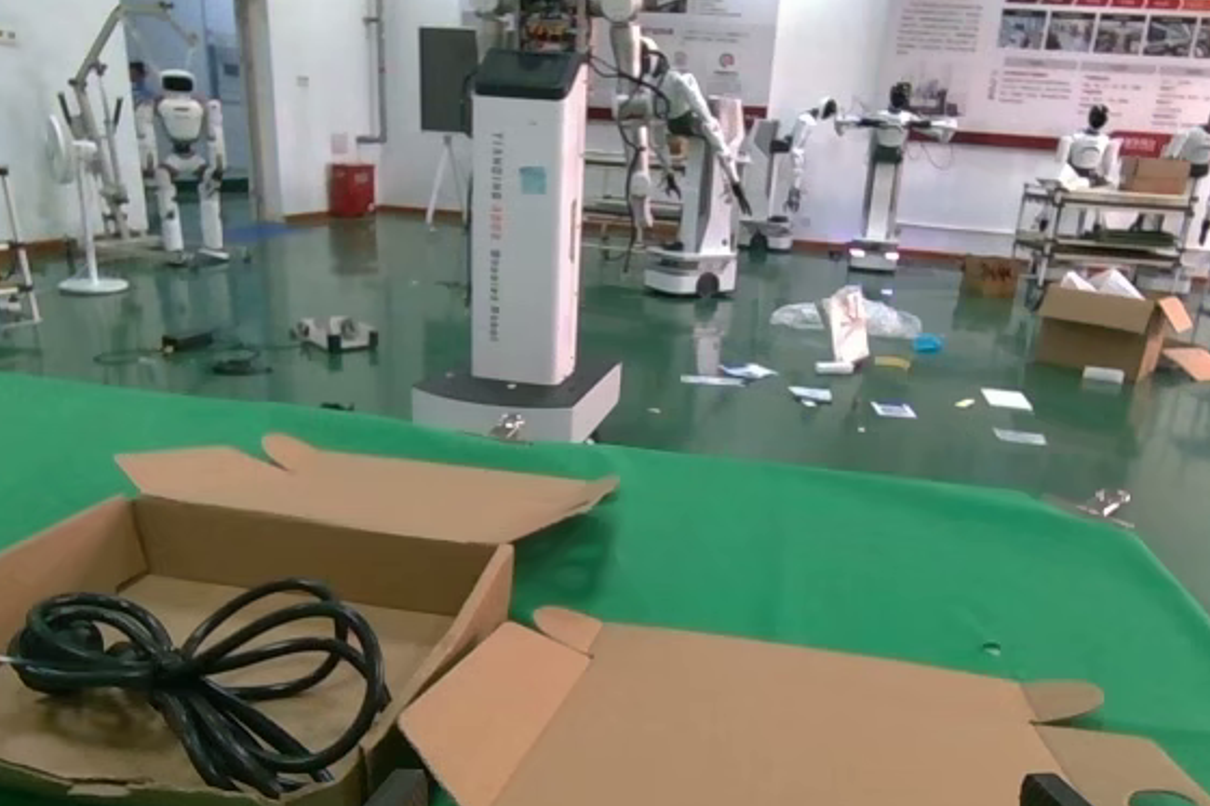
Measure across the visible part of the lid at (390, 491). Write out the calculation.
True size ≈ 31.6 cm
Edges: (120, 456), (574, 515)
Size in the image = √((574 - 120)² + (515 - 456)²) = 458 px
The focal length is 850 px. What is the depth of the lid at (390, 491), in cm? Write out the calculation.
Depth = focal length · true size / size in the image = 850 · 31.6 / 458 = 58.6 cm
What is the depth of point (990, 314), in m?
5.540
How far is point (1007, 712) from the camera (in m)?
0.448
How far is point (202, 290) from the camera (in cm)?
478.1
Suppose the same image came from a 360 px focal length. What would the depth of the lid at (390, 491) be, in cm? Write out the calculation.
Depth = focal length · true size / size in the image = 360 · 31.6 / 458 = 24.8 cm
